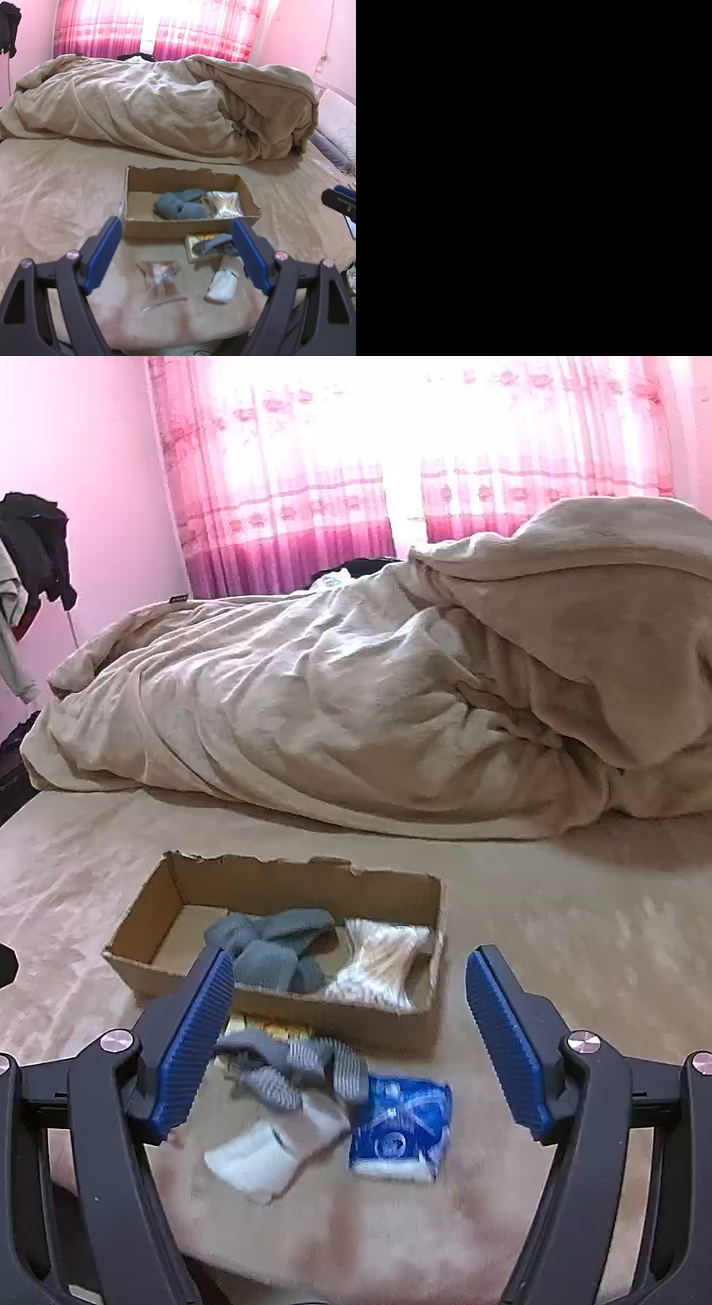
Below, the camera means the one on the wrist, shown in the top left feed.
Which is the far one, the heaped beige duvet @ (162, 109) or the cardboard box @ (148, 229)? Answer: It's the heaped beige duvet.
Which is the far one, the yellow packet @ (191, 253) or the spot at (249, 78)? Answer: It's the spot at (249, 78).
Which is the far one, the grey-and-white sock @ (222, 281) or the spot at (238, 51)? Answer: It's the spot at (238, 51).
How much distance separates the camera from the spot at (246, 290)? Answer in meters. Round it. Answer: Around 0.26 m.
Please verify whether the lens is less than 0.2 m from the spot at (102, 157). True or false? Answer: false
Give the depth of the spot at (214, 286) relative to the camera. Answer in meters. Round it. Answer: Somewhere near 0.24 m.
